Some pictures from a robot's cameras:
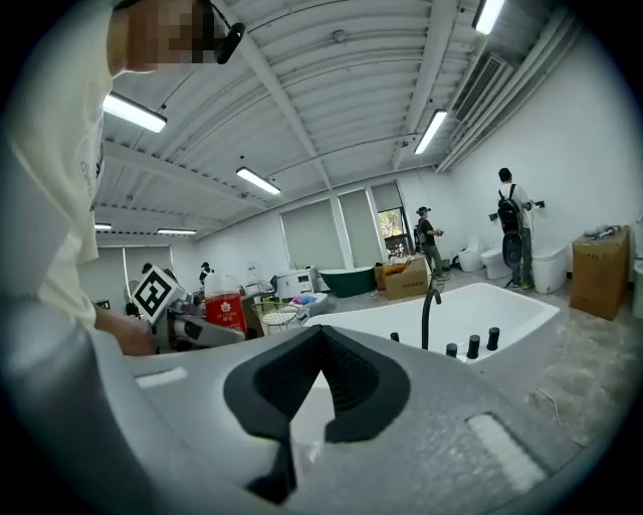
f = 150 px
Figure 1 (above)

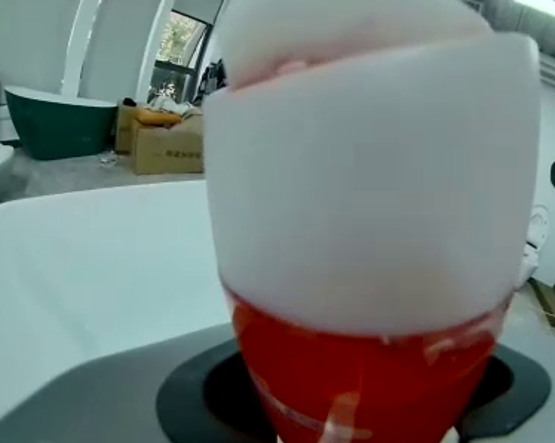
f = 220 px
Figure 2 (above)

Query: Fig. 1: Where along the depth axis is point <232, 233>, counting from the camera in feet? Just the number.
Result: 14.7
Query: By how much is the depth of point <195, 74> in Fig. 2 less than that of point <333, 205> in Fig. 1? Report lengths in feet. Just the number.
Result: 2.4
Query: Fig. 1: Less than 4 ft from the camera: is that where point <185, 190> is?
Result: no
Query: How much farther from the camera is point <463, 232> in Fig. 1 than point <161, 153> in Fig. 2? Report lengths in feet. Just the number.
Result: 2.7
